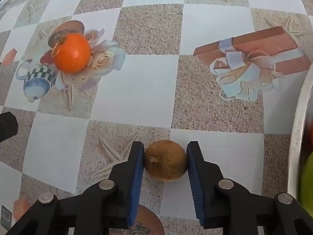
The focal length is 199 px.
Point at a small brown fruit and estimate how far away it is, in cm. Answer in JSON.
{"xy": [165, 164], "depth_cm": 10.7}
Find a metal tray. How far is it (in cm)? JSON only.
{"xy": [307, 97], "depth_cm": 9.7}
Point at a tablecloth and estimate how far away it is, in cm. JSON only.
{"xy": [150, 54], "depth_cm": 16.6}
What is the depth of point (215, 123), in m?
0.134
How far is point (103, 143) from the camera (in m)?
0.142
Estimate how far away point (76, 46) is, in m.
0.153
